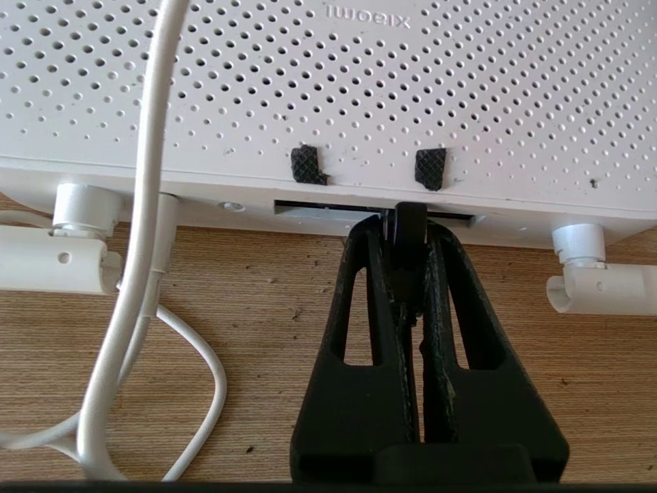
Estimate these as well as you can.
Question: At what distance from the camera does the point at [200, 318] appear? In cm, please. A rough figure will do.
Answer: 14 cm

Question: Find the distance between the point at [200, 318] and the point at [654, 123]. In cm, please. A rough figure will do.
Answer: 15 cm

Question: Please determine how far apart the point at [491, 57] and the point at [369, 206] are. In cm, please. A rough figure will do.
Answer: 6 cm

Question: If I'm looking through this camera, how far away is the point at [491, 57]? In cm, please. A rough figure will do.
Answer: 13 cm

